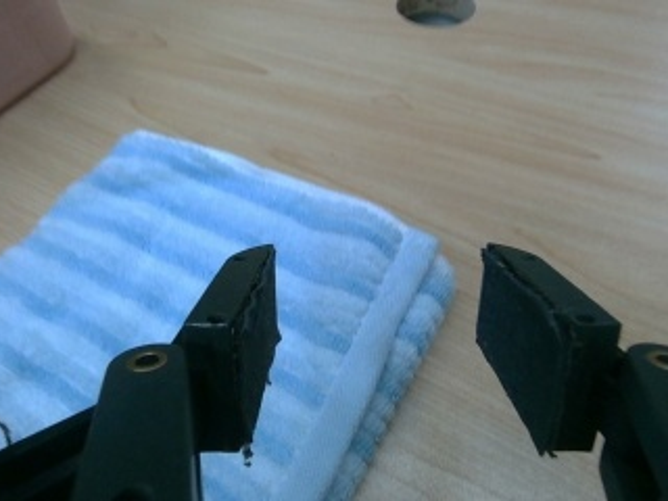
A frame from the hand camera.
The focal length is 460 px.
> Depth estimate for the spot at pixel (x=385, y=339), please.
13.9 centimetres
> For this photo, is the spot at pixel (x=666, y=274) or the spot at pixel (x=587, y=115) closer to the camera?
the spot at pixel (x=666, y=274)
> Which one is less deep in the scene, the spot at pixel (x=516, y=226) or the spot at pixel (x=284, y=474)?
the spot at pixel (x=284, y=474)
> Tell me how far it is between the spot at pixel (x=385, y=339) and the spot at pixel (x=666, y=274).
11.6 centimetres
